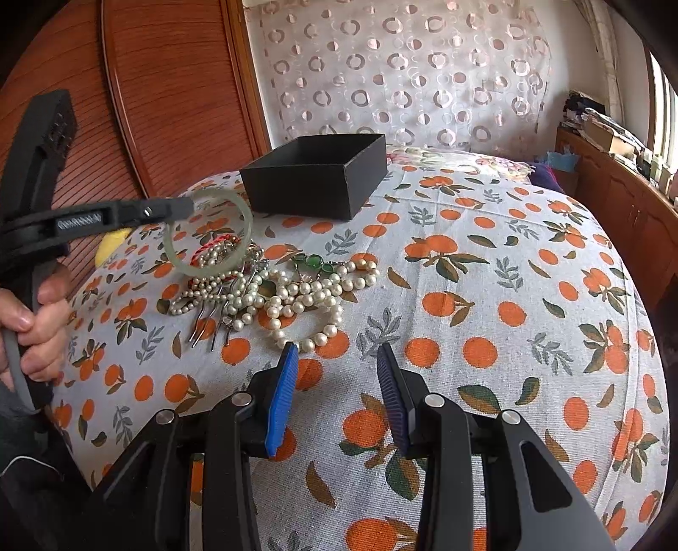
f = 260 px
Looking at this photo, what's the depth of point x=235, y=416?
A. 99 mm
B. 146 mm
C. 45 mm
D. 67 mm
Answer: D.
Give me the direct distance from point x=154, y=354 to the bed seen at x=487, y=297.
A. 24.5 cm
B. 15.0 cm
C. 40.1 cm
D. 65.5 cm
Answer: A.
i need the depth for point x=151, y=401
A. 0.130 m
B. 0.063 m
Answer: A.
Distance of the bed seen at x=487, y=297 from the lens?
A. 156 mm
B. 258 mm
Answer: A.
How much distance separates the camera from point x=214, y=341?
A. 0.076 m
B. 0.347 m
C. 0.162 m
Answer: C.
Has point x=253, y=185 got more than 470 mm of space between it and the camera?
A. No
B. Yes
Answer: A.
